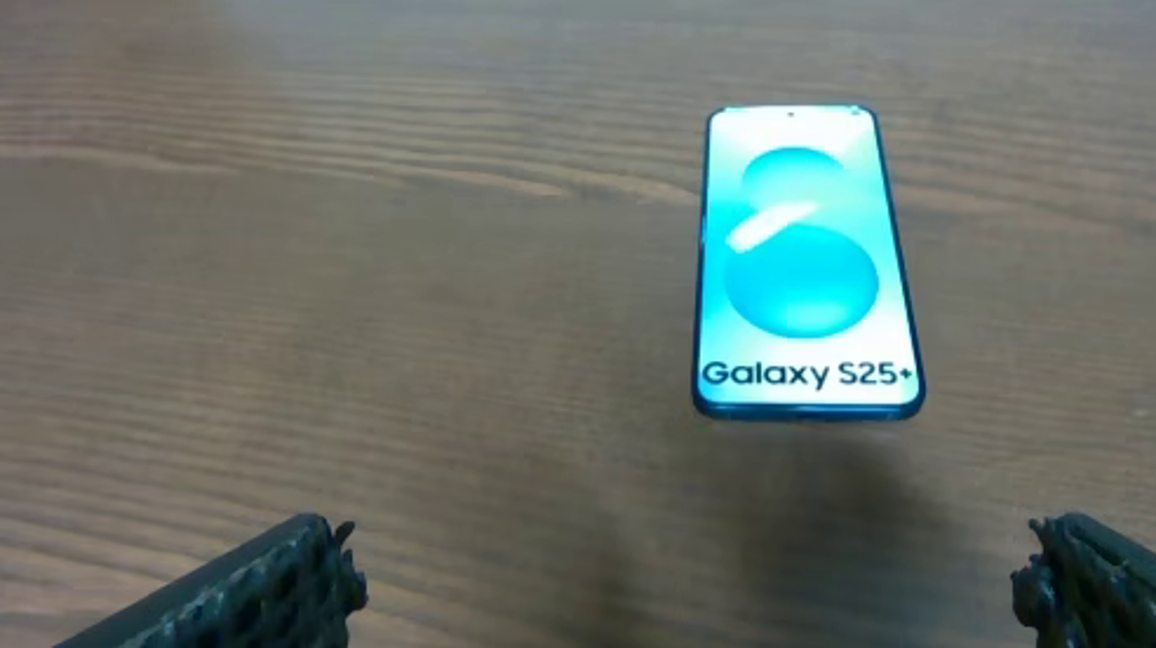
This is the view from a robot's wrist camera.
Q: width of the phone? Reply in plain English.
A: Best guess: 2.9 inches.
